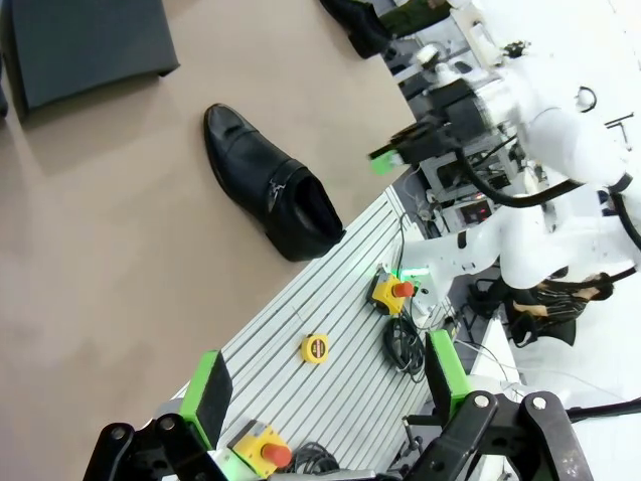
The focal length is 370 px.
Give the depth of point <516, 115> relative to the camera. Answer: 46.7 centimeters
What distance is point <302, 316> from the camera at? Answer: 74.4 centimeters
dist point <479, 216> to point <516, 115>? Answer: 264.9 centimeters
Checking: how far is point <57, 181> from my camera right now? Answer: 35.0 centimeters
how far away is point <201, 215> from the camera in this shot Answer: 48.2 centimeters
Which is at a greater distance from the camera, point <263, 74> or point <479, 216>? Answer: Point <479, 216>
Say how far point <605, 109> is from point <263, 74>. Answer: 326.3 centimeters
